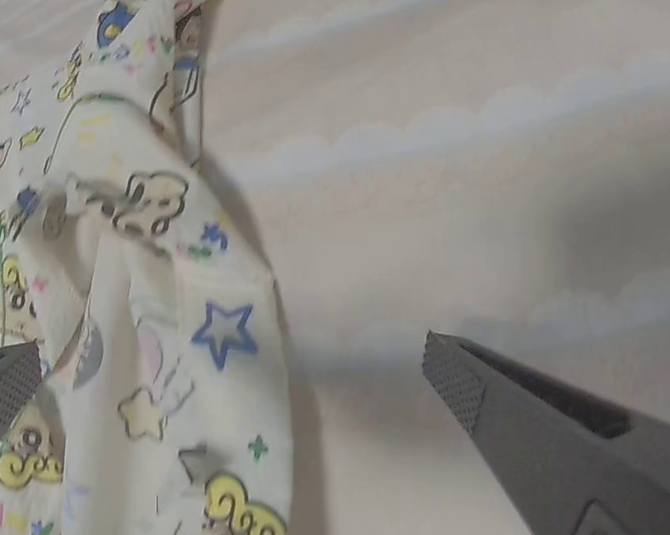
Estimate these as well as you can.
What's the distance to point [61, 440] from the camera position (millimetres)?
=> 164 mm
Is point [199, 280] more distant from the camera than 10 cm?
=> yep
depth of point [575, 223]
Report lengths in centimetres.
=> 13.4 cm
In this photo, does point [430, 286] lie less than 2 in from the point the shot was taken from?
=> nope
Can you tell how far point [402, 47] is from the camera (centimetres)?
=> 16.5 cm
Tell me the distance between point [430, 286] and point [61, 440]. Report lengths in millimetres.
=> 172 mm
